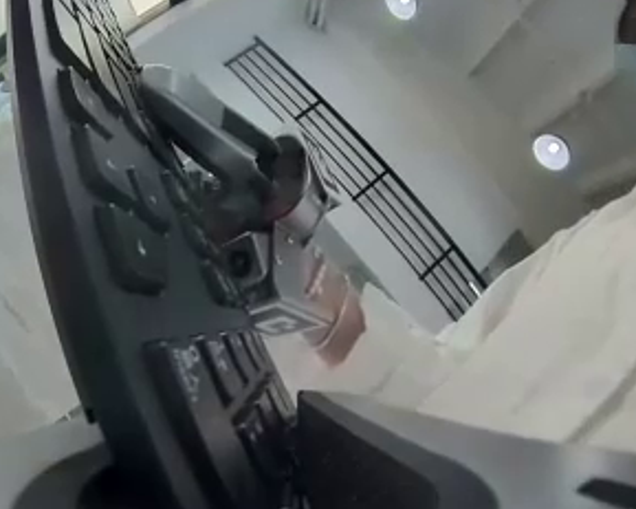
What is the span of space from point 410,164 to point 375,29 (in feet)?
7.045

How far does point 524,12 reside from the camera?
3764 mm

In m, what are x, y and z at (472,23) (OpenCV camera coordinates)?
(2.382, -3.263, 4.182)

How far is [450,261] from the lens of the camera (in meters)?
4.883

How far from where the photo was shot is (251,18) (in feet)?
12.095

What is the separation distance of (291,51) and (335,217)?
2.471 m

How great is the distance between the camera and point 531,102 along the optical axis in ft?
14.829

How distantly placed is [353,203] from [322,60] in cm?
215.5

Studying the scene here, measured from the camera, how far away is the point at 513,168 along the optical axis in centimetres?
516.6

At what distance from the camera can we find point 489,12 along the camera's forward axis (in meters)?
3.970

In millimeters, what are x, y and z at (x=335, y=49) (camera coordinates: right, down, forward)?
(363, -3021, 4507)

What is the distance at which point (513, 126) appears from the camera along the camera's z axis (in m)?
5.066

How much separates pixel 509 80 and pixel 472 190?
5.927 ft

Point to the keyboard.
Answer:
(130, 170)

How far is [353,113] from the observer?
14.987ft
